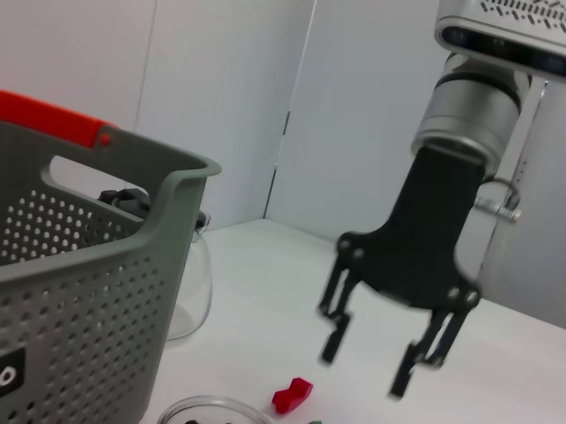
estimated depth of the surface at column 422, row 93: 89 cm
viewer distance to the surface at column 221, row 246: 82 cm
which nearer the surface at column 198, row 225 or the surface at column 410, row 44: the surface at column 198, row 225
measured depth of the surface at column 317, row 177: 98 cm
the surface at column 504, row 159–the surface at column 410, row 44 distance: 24 cm
the surface at column 381, row 41 depth from viewpoint: 91 cm
estimated 3D distance, the surface at column 198, row 225 to the surface at column 381, row 41: 56 cm
the surface at column 221, row 246 to the surface at column 422, row 93 dist: 42 cm
